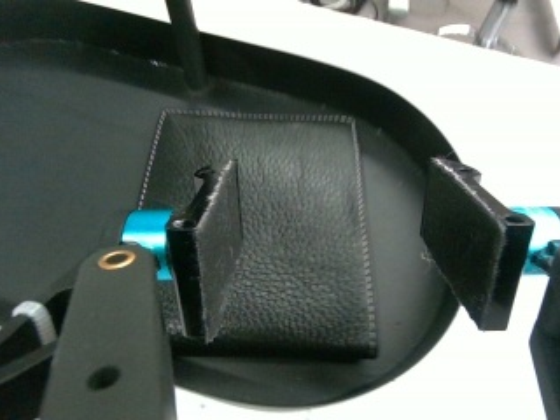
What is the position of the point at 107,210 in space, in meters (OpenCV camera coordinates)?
(-0.077, 0.000, 0.175)

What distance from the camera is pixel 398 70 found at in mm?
236

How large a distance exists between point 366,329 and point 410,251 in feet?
0.143

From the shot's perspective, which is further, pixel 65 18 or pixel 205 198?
pixel 65 18

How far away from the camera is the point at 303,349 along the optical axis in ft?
0.471

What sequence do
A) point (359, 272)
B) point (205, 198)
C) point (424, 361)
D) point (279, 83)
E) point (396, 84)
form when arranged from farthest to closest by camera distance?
point (396, 84) > point (279, 83) > point (359, 272) > point (424, 361) > point (205, 198)

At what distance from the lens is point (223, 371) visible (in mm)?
145

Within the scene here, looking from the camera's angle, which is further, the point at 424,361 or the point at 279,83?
the point at 279,83

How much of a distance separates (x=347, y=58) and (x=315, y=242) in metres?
0.135

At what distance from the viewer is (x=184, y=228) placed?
0.261ft

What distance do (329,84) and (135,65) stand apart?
111 millimetres

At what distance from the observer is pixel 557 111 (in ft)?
0.738

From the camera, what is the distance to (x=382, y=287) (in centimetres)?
16.0

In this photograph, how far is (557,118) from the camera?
222mm

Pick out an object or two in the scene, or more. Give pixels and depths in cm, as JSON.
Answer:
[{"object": "wallet", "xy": [282, 217], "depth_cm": 17.3}]

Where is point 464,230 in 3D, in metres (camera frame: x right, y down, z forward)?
(0.044, 0.005, 0.088)

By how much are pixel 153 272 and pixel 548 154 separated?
0.742 ft

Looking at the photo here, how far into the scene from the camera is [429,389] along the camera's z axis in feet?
0.471
